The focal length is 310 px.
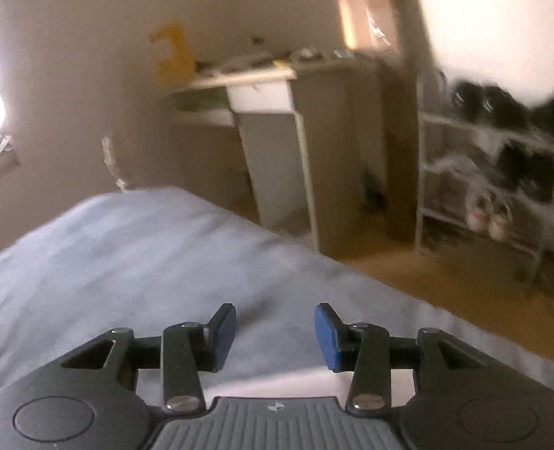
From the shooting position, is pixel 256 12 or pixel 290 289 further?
pixel 256 12

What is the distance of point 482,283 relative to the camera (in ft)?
2.865

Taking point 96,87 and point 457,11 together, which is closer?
point 457,11

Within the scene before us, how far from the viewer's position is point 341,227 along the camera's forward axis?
120.6 centimetres

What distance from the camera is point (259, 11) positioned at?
4.215ft

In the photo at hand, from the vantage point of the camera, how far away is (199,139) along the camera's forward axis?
5.011 feet

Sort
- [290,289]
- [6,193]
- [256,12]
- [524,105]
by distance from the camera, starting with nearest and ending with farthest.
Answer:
1. [290,289]
2. [524,105]
3. [6,193]
4. [256,12]

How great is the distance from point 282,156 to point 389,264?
542mm

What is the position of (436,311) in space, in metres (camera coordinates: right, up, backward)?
(0.165, -0.088, -0.289)

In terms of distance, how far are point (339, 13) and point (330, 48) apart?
0.519 ft

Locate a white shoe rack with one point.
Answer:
[492,165]

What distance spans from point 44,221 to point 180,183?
2.306ft

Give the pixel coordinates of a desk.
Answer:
(279,113)

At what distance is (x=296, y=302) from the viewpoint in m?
0.330

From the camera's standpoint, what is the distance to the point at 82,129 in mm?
1155

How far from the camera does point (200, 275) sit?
0.391 m

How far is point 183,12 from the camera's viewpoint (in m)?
1.258

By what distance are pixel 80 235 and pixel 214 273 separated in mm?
350

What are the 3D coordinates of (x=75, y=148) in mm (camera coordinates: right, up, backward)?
(-881, 341, -1158)
